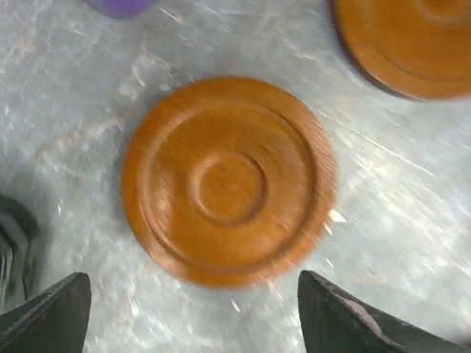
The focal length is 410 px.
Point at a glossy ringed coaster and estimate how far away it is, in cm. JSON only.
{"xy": [228, 179], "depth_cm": 21.4}
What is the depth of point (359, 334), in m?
0.093
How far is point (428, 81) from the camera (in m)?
0.197
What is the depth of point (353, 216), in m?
0.223
